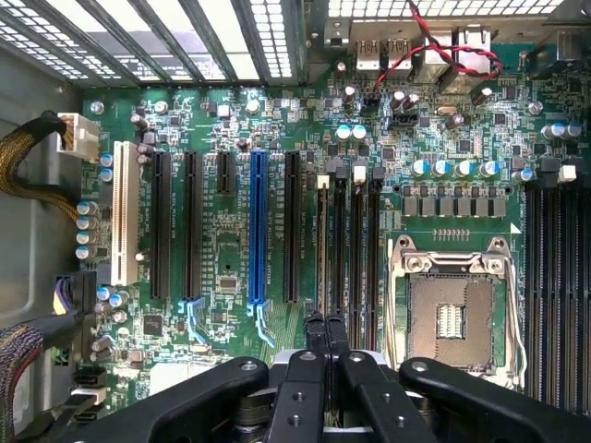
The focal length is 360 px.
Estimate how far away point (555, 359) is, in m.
0.210
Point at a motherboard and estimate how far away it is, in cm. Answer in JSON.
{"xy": [243, 211], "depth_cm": 22.5}
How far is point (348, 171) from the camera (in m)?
0.218
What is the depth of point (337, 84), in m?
0.222
